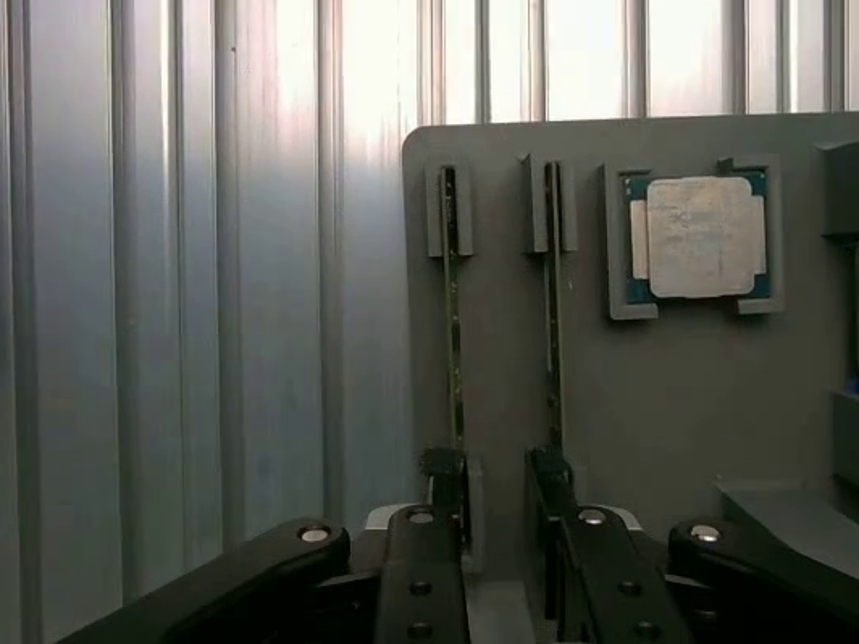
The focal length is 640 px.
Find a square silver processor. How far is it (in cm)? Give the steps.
Pixel: (704, 220)
Endpoints: (633, 238), (764, 238)
Size in pixels = 764 − 633 = 131 px
Physical size ≈ 4.8 cm
Distance = focal length × physical size / size in pixels = 640 × 4.8 / 131 = 23.5 cm
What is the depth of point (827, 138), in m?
0.244
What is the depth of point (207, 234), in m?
0.244
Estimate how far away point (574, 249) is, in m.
0.220
